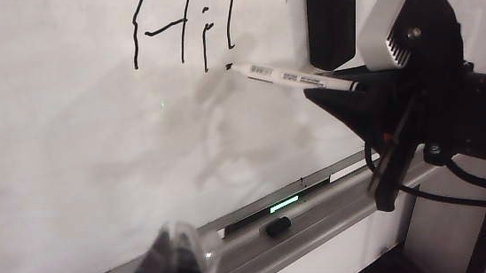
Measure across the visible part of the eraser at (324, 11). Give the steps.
Real size ≈ 5.6 cm
Opposite edges: (305, 11), (355, 11)
Size in pixels = 355 - 305 = 50 px
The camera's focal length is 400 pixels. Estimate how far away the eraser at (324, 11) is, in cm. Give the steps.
Depth = focal length * real size / size in pixels = 400 * 5.6 / 50 = 44.8 cm
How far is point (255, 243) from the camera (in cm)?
51.1
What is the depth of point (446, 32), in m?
0.241
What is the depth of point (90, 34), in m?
0.310
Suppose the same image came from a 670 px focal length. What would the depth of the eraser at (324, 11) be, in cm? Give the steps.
Depth = focal length * real size / size in pixels = 670 * 5.6 / 50 = 75.0 cm
